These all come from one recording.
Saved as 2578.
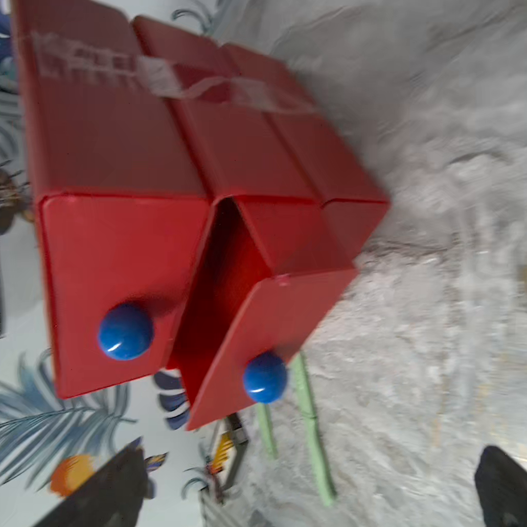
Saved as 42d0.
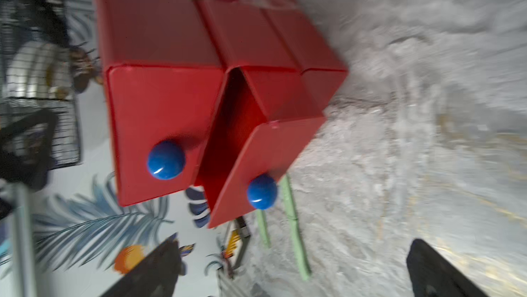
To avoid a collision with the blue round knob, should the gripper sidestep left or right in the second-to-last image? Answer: right
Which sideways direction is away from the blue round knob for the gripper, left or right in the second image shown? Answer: right
